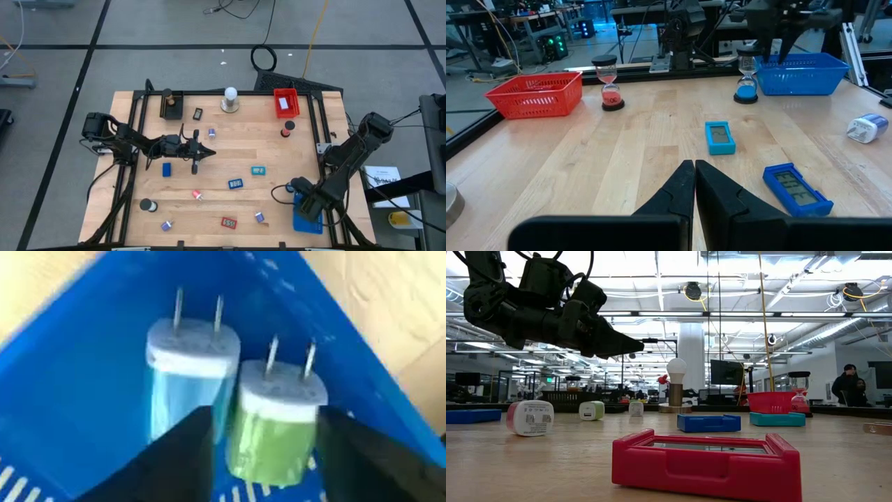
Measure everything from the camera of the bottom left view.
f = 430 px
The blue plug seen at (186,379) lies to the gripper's left.
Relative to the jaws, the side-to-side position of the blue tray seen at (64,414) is 3.0 inches to the left.
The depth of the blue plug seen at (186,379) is 5.1 inches.
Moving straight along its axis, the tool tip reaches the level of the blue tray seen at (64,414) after 2.2 inches.
